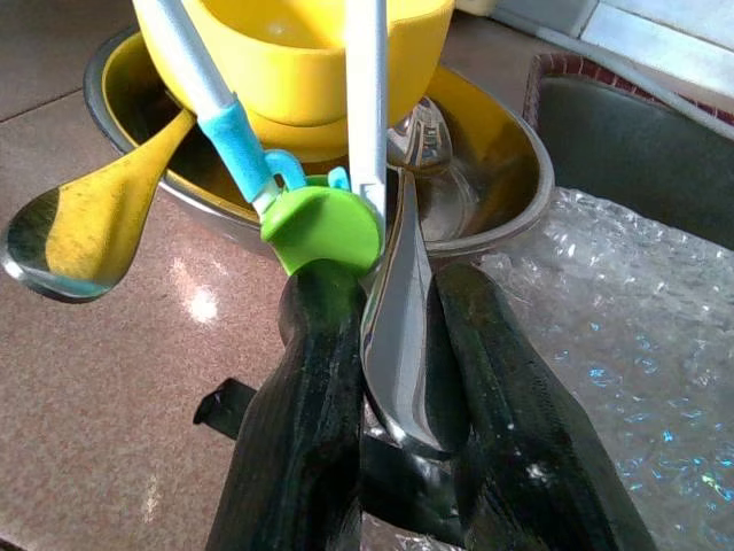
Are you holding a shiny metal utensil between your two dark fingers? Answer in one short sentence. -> Yes, a shiny metal utensil is between my fingers.
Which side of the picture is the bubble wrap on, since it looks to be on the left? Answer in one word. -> Right
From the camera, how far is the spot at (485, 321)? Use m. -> 0.075m
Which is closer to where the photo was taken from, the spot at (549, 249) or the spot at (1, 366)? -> The spot at (1, 366)
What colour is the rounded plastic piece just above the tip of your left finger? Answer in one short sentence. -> It is bright green.
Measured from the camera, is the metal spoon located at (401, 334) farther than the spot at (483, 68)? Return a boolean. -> False
